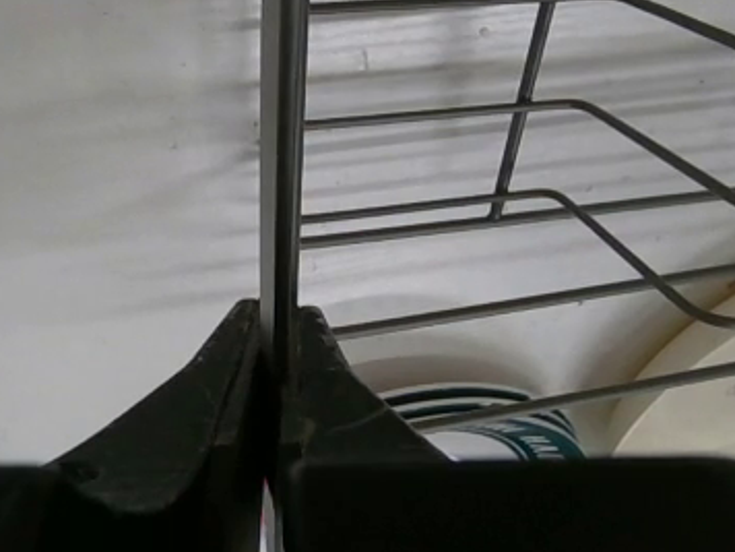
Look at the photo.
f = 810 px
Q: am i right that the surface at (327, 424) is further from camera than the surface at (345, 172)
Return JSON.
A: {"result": false}
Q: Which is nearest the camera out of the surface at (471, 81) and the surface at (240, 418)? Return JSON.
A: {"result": "surface at (240, 418)"}
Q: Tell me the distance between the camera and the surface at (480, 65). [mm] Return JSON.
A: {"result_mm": 227}
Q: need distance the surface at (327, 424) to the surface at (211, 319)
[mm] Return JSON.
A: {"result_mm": 189}
